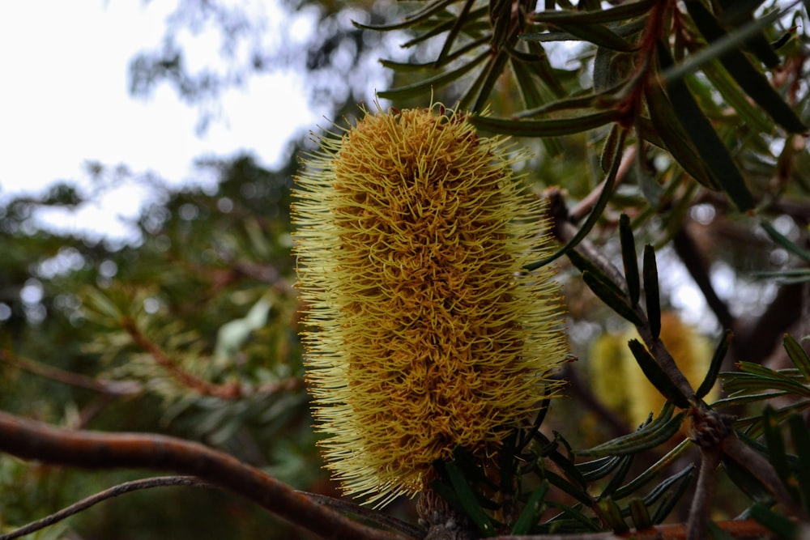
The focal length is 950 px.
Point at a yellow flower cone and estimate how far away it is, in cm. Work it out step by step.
Position in the image: (419, 298)
Endpoints: (416, 110), (423, 489)
Size in the image = √((423 − 416)² + (489 − 110)²) = 379 px
Actual size ≈ 10.3 cm
Distance from the camera = focal length × actual size / size in the image = 950 × 10.3 / 379 = 25.8 cm
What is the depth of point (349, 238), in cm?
26.2
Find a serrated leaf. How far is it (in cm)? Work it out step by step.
Position in the image: (707, 141)
Endpoints: (658, 47), (748, 209)
Size in the image = √((748 − 658)² + (209 − 47)²) = 185 px
Actual size ≈ 3.9 cm
Distance from the camera = focal length × actual size / size in the image = 950 × 3.9 / 185 = 20.0 cm
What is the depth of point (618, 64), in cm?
23.5
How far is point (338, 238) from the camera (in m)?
0.267
